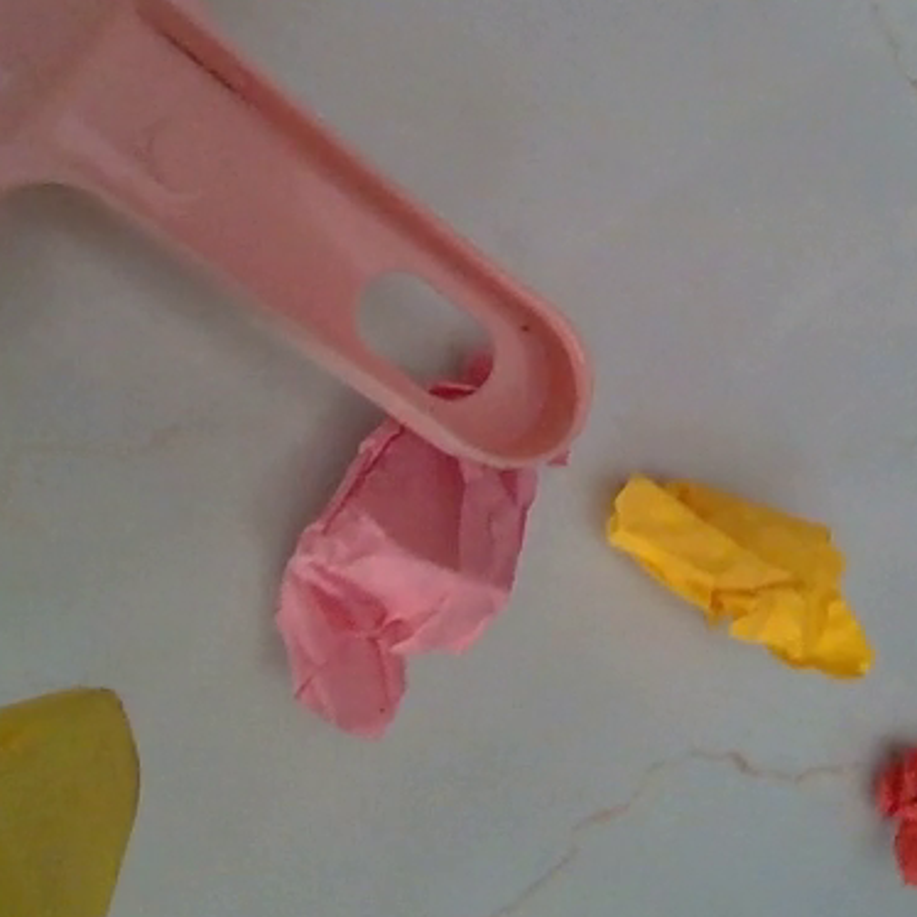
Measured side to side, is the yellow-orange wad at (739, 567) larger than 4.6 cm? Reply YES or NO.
NO.
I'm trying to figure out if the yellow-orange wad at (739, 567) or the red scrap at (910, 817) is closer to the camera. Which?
The yellow-orange wad.
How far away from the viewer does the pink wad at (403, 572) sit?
15.5 cm.
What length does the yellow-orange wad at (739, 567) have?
5.8 cm.
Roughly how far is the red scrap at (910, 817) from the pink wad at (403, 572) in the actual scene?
18.0 cm.
